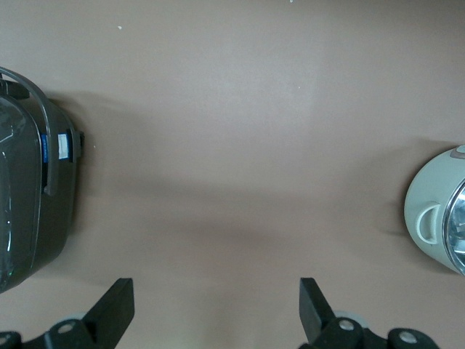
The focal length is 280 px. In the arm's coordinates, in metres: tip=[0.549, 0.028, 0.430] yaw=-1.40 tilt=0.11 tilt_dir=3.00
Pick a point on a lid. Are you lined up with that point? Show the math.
Lid: at (19, 145)
Spot straight below the gripper: (236, 168)
Gap right in the image ≈ -0.330 m
Gap up in the image ≈ 0.066 m
Image right, in the arm's axes = (cos(yaw), sin(yaw)) = (cos(-1.40), sin(-1.40)) = (0.170, -0.985)
Image up, in the arm's axes = (-sin(yaw), cos(yaw)) = (0.985, 0.170)
Move = gap right × image right + gap up × image up = -0.330 × (0.170, -0.985) + 0.066 × (0.985, 0.170) = (0.009, 0.336) m
Target = tip + move = (0.549, 0.028) + (0.009, 0.336) = (0.558, 0.364) m
Length of the move = √(0.009² + 0.336²) = 0.336 m
Lined up (within 0.02 m)? 0.336 ≥ 0.02, so no
